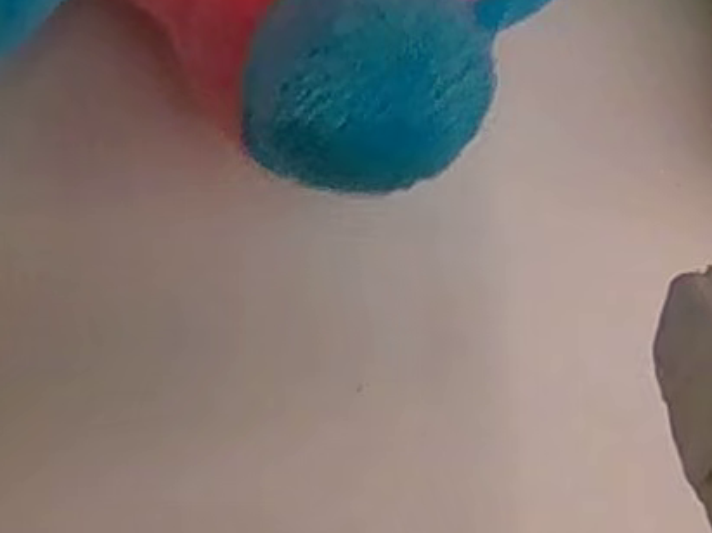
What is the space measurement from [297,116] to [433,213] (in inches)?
2.93

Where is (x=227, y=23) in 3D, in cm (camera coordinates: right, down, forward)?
(-2.0, -3.7, 17.2)

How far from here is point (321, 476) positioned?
7.50 inches

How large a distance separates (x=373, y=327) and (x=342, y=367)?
0.035 feet

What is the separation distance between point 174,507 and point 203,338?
3.0 centimetres

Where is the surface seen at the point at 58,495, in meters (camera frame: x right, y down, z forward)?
(-0.046, 0.036, 0.169)

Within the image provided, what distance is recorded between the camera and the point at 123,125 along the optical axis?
19.9 centimetres

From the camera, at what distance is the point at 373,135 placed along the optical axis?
15.2cm

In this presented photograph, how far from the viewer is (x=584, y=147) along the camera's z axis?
24.6 cm

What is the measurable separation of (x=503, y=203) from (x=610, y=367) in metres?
0.038

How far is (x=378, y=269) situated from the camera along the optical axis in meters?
0.211

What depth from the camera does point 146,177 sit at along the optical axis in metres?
0.197

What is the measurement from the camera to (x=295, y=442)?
0.191 meters

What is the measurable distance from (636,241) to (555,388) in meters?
0.041

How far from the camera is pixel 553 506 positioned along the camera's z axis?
0.209 metres

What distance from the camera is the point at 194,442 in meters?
0.183

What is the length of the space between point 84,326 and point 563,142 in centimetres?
11.2

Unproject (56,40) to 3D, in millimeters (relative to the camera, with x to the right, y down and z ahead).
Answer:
(-54, -41, 200)
